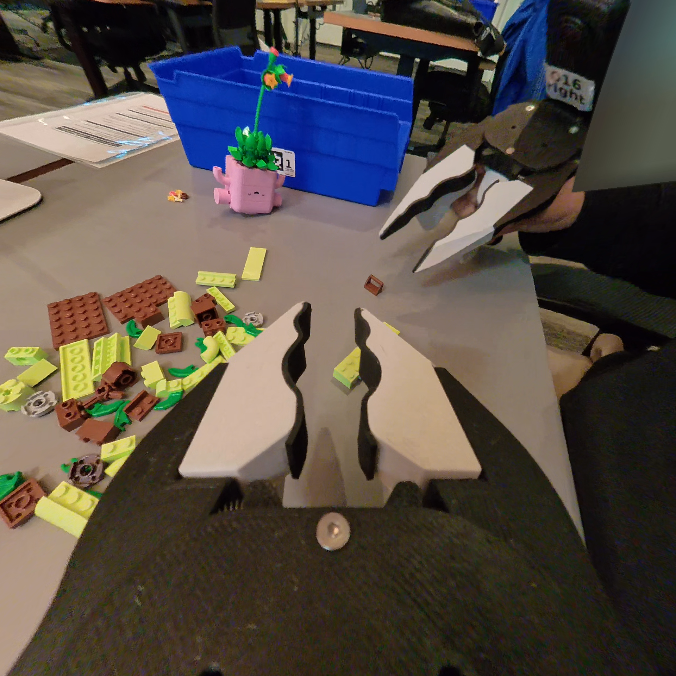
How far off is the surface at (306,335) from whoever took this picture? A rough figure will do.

approximately 11 cm

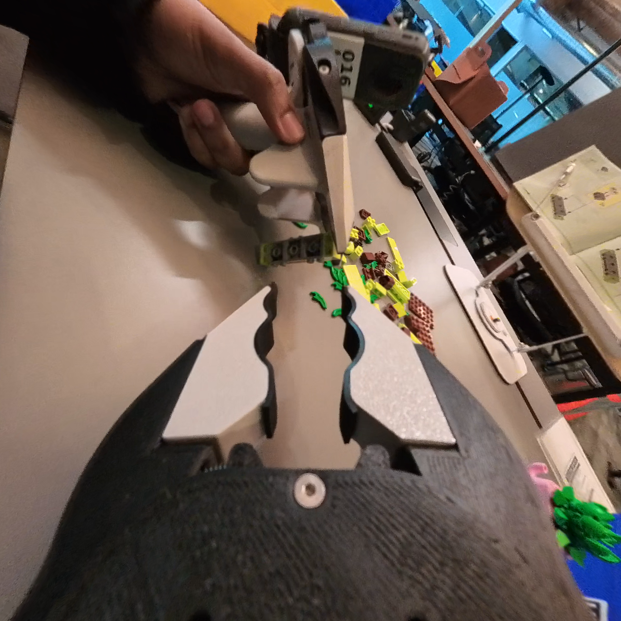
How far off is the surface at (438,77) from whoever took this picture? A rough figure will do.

approximately 191 cm

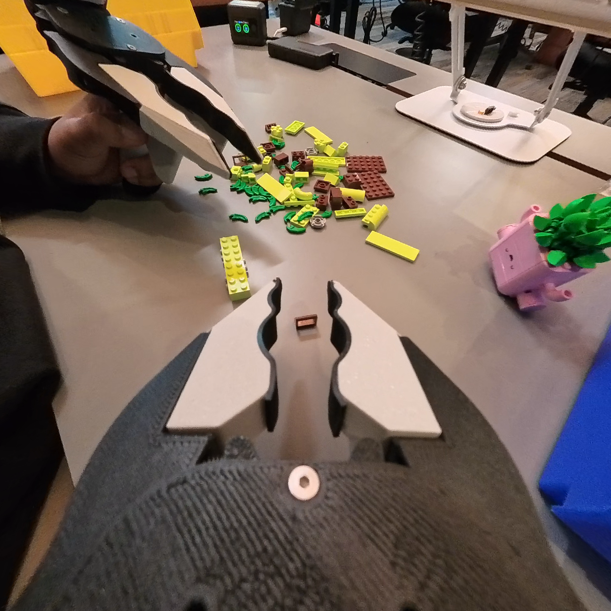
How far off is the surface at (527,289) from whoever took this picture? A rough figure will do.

approximately 20 cm

